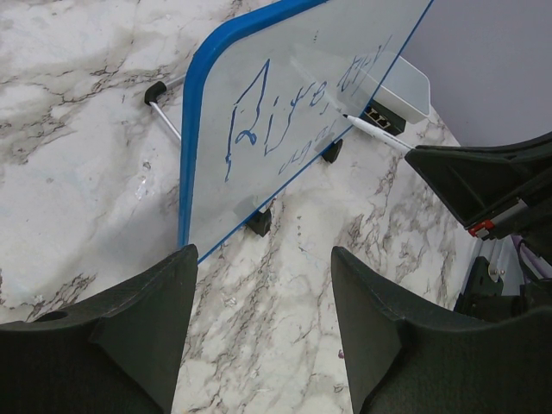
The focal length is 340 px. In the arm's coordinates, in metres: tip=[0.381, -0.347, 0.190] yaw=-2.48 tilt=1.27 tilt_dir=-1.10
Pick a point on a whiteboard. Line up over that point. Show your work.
Whiteboard: pixel (272, 79)
Spot straight below the gripper: (168, 290)
Gap right in the image ≈ -0.005 m (measured parallel to the ground, though from here the point appears right of the landing spot)
Gap up in the image ≈ 0.081 m
Image right, in the arm's axes = (cos(yaw), sin(yaw)) = (cos(-2.48), sin(-2.48)) = (-0.789, -0.614)
Image up, in the arm's axes = (-sin(yaw), cos(yaw)) = (0.614, -0.789)
Move = gap right * image right + gap up * image up = -0.005 * (-0.789, -0.614) + 0.081 * (0.614, -0.789) = (0.054, -0.061) m
Goal = tip + move = (0.381, -0.347) + (0.054, -0.061) = (0.435, -0.408) m
Distance to move = sqrt(0.054^2 + (-0.061)^2) = 0.081 m
Already lined up (within 0.02 m)? 0.081 >= 0.02, so no
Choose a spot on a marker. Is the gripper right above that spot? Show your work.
Marker: pixel (363, 125)
Spot straight below the gripper: (168, 290)
Gap right in the image ≈ 0.145 m
Gap up in the image ≈ 0.155 m
Image right, in the arm's axes = (cos(yaw), sin(yaw)) = (cos(-2.48), sin(-2.48)) = (-0.789, -0.614)
Image up, in the arm's axes = (-sin(yaw), cos(yaw)) = (0.614, -0.789)
Move = gap right * image right + gap up * image up = 0.145 * (-0.789, -0.614) + 0.155 * (0.614, -0.789) = (-0.019, -0.211) m
Goal = tip + move = (0.381, -0.347) + (-0.019, -0.211) = (0.362, -0.558) m
Distance to move = sqrt((-0.019)^2 + (-0.211)^2) = 0.212 m
Lined up (within 0.02 m)? 0.212 >= 0.02, so no
